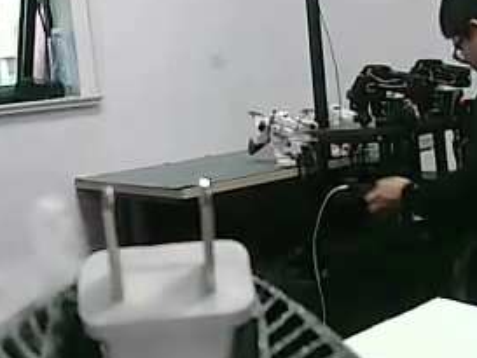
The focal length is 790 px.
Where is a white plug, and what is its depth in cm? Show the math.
Pixel: (165, 308)
Endpoints: (77, 288), (233, 333)
Span in the image = sqrt((233 - 77)**2 + (333 - 288)**2) = 162 px
Actual span ~ 2.3 cm
Distance from the camera = focal length * actual span / span in the image = 790 * 2.3 / 162 = 11.2 cm
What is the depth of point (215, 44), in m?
2.922
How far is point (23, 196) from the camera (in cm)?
256.4
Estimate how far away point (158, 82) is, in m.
2.791
